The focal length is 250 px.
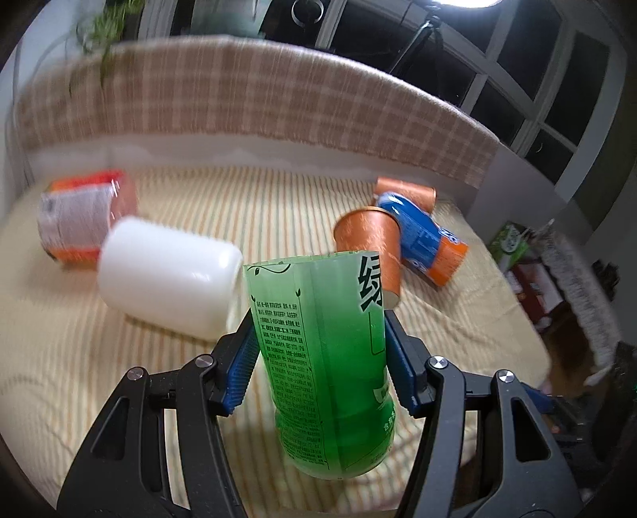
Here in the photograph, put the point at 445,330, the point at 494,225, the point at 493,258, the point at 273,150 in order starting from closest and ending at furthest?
the point at 445,330 → the point at 273,150 → the point at 494,225 → the point at 493,258

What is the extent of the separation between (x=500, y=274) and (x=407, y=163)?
0.268m

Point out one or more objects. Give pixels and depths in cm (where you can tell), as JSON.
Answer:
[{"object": "striped cloth", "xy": [120, 379]}, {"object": "green cup", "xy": [327, 359], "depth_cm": 8.1}]

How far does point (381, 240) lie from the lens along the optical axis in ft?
0.698

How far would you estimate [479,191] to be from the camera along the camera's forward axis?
488 millimetres

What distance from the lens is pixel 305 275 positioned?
3.16 inches

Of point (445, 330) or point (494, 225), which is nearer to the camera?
point (445, 330)

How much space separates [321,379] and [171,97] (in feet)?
1.121

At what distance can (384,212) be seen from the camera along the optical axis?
232 mm

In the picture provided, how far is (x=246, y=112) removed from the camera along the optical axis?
27.5 cm

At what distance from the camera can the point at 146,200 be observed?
0.245m

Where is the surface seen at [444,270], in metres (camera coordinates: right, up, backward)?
(0.142, -0.021, -0.251)

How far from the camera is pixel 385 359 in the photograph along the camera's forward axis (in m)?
0.091

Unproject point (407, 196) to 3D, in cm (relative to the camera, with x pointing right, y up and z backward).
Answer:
(12.0, 7.6, -31.2)

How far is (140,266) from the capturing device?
12.0 cm

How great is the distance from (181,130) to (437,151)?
0.417 m

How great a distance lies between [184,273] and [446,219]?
422 mm

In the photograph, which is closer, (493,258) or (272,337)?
(272,337)
